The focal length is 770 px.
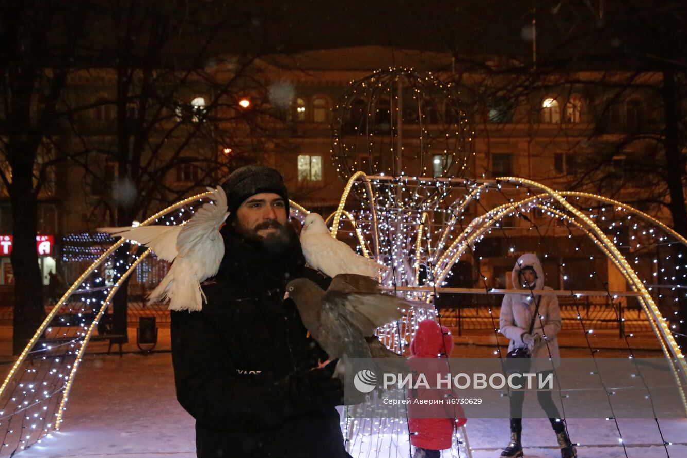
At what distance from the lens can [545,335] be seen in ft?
20.8

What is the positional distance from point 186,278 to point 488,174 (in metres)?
15.2

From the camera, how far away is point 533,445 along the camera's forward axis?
6953 millimetres

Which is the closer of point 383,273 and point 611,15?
point 383,273

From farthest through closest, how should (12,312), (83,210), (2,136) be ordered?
(83,210), (12,312), (2,136)

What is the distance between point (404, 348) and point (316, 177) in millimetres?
21418

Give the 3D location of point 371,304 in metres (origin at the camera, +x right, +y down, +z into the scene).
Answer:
(0.07, 0.20, 2.05)

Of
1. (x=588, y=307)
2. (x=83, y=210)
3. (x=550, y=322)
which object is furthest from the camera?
(x=83, y=210)

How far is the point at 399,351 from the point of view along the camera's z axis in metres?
6.10

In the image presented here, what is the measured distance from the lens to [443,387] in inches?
225

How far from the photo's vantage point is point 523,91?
12864 millimetres

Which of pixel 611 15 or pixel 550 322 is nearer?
pixel 550 322

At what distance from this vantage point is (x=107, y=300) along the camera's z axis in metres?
7.83

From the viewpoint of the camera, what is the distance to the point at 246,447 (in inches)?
85.1

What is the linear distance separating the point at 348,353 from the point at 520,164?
97.6ft

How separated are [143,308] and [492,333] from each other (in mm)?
9996

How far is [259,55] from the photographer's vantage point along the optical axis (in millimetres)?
17015

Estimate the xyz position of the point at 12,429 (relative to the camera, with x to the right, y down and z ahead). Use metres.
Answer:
(-3.32, 2.01, 7.69)

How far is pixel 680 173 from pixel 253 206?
1227 centimetres

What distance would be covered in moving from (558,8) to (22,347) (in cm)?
1067

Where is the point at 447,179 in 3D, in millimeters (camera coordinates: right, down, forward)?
(910, -435, 6735)

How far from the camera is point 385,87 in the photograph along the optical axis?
7.76 meters

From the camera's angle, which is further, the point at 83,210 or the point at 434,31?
the point at 83,210
